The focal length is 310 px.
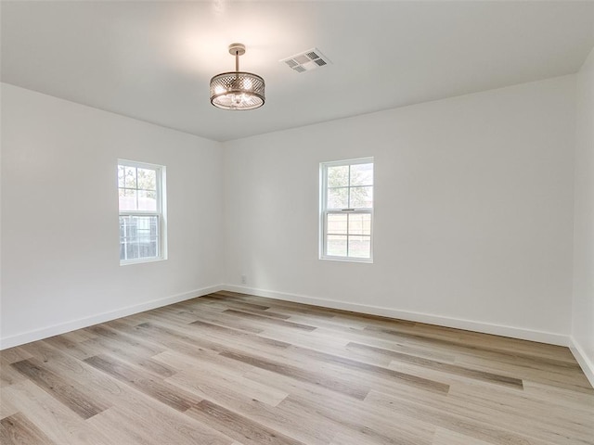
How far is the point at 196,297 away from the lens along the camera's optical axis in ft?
16.5

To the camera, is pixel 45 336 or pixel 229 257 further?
pixel 229 257

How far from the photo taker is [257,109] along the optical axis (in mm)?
3852

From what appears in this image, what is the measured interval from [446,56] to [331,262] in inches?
108

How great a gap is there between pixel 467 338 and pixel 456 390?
113cm

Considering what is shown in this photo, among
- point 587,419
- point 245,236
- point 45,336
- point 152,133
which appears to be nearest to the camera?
point 587,419

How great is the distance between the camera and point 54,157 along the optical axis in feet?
11.1

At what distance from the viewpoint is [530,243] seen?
10.3 feet

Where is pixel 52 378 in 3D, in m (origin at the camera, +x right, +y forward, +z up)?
(-1.93, 2.46, -1.23)

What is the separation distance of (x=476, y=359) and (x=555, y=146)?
2.18 m

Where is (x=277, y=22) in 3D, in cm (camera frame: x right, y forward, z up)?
(-14, 214, 138)

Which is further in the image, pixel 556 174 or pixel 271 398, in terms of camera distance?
pixel 556 174

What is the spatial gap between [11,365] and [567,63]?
549cm

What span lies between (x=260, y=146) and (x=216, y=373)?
3497mm

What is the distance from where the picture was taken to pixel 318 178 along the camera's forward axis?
446cm

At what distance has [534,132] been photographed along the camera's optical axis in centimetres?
311

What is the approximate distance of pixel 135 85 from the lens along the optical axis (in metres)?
3.13

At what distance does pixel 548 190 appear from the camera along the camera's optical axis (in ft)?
10.0

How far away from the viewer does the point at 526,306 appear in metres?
3.17

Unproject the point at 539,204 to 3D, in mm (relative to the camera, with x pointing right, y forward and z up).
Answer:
(2412, 3096, 180)

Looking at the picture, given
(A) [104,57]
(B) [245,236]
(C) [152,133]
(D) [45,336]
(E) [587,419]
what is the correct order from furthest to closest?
(B) [245,236] → (C) [152,133] → (D) [45,336] → (A) [104,57] → (E) [587,419]

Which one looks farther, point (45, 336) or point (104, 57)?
point (45, 336)

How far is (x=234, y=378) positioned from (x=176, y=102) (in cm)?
298
